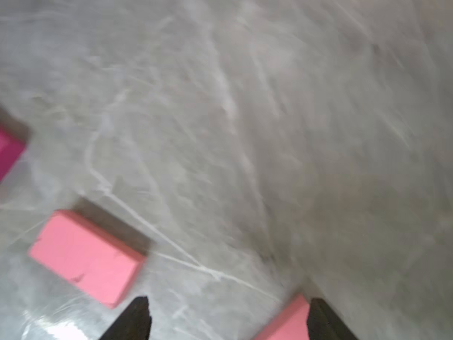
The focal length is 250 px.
The distance separating the pink block seen at (75, 248) from the fingertips is 10.6 cm.
